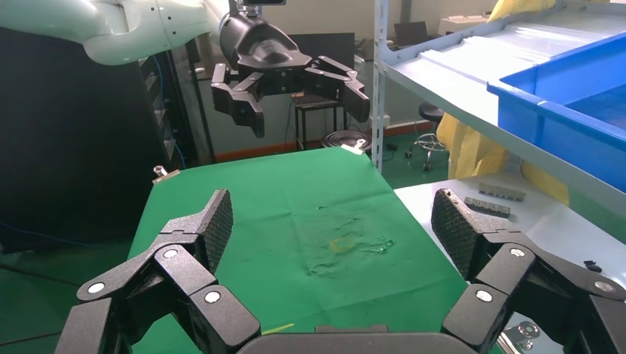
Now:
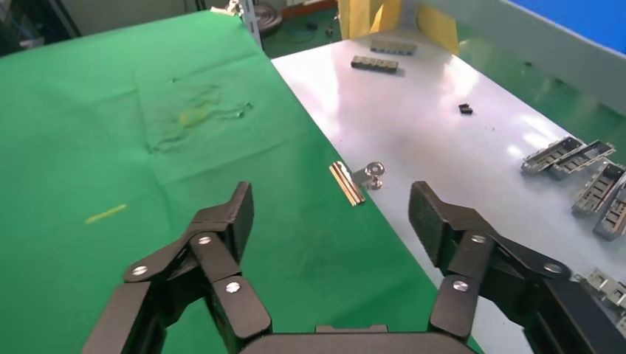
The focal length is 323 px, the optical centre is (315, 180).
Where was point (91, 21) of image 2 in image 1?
[210, 129]
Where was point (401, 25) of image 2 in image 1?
[505, 170]
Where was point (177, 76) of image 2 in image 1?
[322, 204]
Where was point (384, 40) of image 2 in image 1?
[493, 185]
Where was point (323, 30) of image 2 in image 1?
[402, 152]
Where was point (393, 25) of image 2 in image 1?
[496, 169]
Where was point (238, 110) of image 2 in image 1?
[381, 246]
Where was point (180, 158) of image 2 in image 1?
[336, 285]
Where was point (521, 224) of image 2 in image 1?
out of view
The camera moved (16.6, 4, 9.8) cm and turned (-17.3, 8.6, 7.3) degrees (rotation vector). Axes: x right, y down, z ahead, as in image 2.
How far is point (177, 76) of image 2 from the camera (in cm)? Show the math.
Same point in image 1: (322, 204)
Lens distortion: small
Corrected for the turn = (322, 204) rotated by (17.3, -8.6, -7.3) degrees = (269, 107)
Shift in x = 269 - 177 = 92 px
Pixels from centre = 269 - 315 = -46 px
Depth = (focal length * move right - pixels from centre * move ahead) / shift = (323 * 16.6 - (-46) * 9.8) / 92 = (5361.8 - (-450.8)) / 92 = 5812.6 / 92 = 63.2 cm
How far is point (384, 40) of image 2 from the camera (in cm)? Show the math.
Same point in image 1: (493, 185)
Lens distortion: small
Corrected for the turn = (493, 185) rotated by (17.3, -8.6, -7.3) degrees = (434, 68)
Shift in x = 434 - 384 = 50 px
Pixels from centre = 434 - 315 = 119 px
Depth = (focal length * move right - pixels from centre * move ahead) / shift = (323 * 16.6 - 119 * 9.8) / 50 = (5361.8 - 1166.2) / 50 = 4195.6 / 50 = 83.9 cm
